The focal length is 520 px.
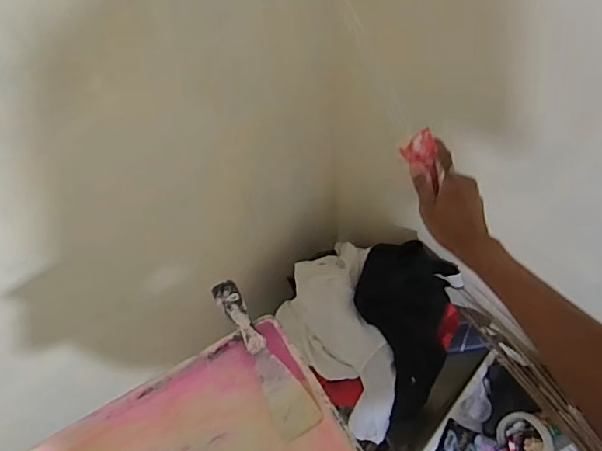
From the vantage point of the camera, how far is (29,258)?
2.799 ft

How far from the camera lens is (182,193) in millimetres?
1021

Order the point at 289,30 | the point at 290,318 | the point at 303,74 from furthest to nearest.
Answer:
the point at 290,318 → the point at 303,74 → the point at 289,30

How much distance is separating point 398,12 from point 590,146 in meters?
0.386

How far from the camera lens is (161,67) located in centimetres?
76.6

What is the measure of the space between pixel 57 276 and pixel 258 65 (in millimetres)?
504

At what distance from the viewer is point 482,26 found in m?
0.827

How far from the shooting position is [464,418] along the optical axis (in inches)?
46.95

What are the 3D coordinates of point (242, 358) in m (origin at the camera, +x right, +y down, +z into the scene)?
(-0.070, 0.163, 0.630)

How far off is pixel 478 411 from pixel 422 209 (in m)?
0.809

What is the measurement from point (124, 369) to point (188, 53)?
0.695 metres

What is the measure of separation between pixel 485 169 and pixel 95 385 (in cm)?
90.0

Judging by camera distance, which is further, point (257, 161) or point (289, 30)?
point (257, 161)

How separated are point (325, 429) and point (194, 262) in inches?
25.40

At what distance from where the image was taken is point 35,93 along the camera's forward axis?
0.653 meters

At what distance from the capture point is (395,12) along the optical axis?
2.956ft

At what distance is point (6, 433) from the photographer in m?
0.966

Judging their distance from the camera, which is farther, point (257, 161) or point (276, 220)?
point (276, 220)

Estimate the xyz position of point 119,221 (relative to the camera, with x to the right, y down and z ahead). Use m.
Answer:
(-0.331, -0.006, 0.969)

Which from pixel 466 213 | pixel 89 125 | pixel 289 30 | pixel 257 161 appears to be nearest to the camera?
pixel 466 213

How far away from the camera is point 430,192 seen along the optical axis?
1.935ft

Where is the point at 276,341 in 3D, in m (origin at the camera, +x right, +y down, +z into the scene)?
(-0.030, 0.143, 0.629)
